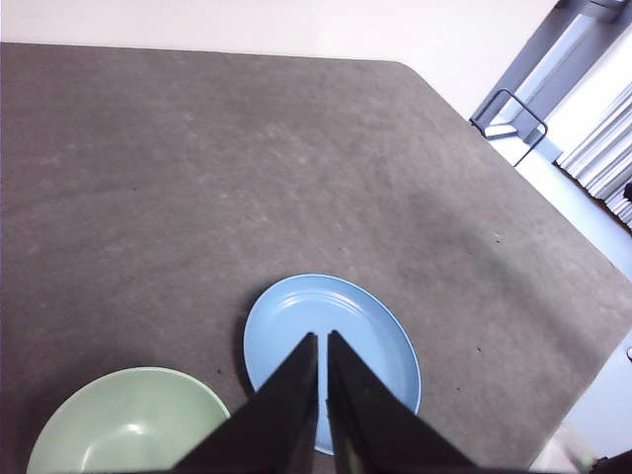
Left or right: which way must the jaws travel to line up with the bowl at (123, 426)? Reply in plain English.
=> I'd say left.
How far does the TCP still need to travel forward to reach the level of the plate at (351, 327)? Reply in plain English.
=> Approximately 34.4 cm.
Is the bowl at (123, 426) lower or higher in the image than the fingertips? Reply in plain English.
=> In the image, the bowl at (123, 426) appears lower than the fingertips.
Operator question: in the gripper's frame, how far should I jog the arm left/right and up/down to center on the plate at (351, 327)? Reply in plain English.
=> Shift 3.1 cm right and 20.8 cm down.
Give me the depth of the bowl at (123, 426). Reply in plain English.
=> It's about 36.4 cm away.
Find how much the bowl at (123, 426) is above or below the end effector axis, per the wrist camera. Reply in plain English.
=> Target offset 19.9 cm down.
